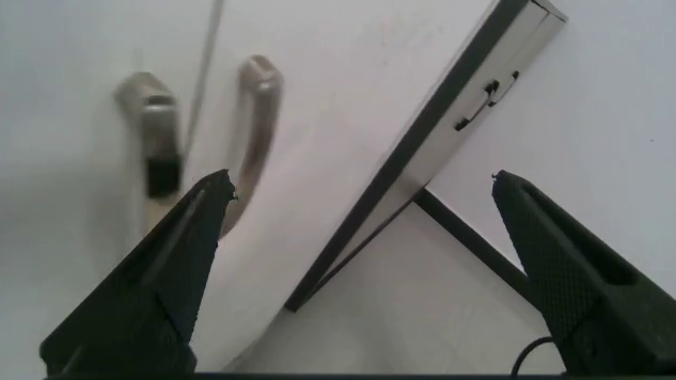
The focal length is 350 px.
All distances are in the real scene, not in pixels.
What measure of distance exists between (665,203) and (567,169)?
0.234 m

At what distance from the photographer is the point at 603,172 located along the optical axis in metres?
0.917

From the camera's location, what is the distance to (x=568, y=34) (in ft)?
2.736

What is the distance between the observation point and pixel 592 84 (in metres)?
0.853

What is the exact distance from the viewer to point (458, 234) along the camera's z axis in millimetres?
1188

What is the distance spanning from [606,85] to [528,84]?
169 millimetres

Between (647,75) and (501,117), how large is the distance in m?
0.317

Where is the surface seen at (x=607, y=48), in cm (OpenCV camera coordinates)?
(62.9, -33.0, 81.2)

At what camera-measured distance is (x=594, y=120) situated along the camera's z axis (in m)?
0.881

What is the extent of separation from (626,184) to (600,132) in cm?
15.5

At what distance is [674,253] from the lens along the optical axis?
2.993 ft

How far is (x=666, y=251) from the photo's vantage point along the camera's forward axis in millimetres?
918

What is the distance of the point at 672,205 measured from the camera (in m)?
0.875

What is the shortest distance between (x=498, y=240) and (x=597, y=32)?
630 millimetres

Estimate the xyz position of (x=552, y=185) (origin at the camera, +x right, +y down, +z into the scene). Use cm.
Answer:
(61.0, -1.4, 98.8)

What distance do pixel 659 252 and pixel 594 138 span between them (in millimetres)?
365

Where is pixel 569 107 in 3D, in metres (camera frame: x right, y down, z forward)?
(0.595, -0.213, 0.893)

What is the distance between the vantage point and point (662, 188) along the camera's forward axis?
0.871 metres
